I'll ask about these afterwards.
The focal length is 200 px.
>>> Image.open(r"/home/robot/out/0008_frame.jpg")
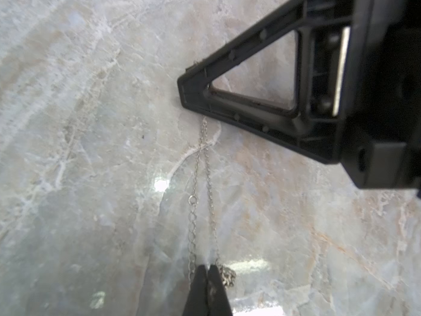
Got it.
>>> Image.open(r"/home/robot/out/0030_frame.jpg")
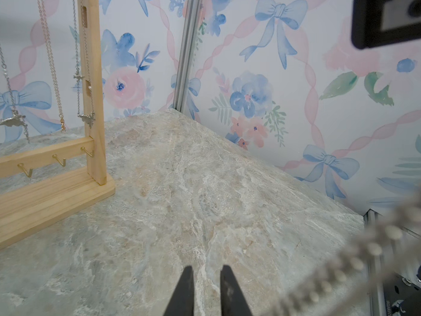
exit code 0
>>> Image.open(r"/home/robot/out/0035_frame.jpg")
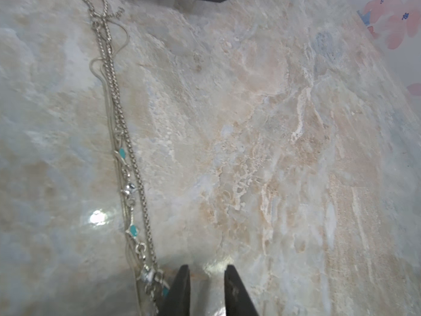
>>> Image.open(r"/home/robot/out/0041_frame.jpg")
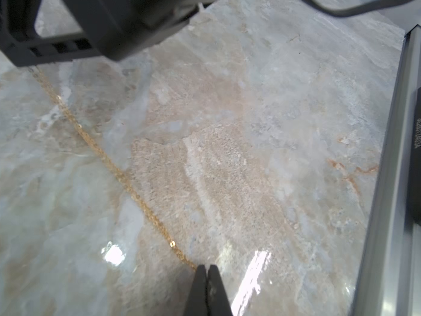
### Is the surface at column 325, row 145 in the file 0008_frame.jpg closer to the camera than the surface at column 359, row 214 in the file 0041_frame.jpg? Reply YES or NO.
YES

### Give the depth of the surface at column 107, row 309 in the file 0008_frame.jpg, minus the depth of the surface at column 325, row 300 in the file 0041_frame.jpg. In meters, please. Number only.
-0.029

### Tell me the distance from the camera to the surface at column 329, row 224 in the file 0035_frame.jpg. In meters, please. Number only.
0.164

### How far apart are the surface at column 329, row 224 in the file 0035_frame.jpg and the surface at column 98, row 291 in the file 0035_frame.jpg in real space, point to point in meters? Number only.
0.165

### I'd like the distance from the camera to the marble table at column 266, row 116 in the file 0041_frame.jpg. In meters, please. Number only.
0.163

